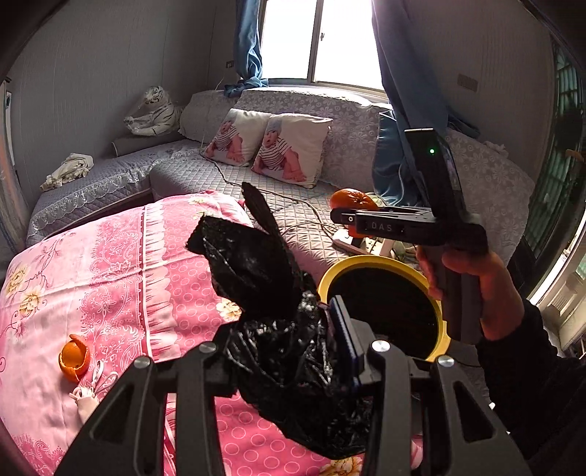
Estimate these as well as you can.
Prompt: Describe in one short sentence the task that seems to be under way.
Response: Rubbish is being cleared off the bed and put in a bin.

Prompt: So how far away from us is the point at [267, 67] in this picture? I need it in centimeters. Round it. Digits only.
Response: 159

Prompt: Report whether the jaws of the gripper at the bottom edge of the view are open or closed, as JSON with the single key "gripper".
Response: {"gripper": "open"}

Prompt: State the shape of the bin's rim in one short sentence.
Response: The bin's rim is round.

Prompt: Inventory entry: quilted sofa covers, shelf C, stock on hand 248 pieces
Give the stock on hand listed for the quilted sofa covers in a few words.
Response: 248 pieces

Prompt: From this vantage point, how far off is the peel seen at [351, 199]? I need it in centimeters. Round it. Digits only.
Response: 25

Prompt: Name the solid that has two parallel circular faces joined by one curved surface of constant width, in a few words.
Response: A cylinder

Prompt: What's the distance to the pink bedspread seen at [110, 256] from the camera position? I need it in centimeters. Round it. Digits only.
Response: 34

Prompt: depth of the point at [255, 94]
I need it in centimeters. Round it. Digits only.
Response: 132

